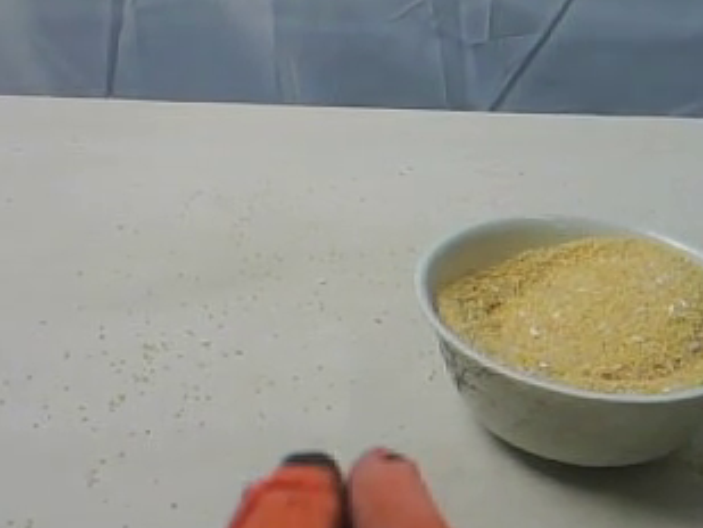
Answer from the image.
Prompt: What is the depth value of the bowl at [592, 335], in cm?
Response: 40.6 centimetres.

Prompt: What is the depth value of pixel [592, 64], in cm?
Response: 80.4 centimetres.

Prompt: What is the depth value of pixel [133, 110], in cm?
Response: 67.3 centimetres.

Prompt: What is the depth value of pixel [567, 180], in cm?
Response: 61.0 centimetres.

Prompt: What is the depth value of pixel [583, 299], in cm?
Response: 42.5 centimetres.

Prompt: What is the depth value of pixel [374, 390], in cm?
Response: 44.5 centimetres.

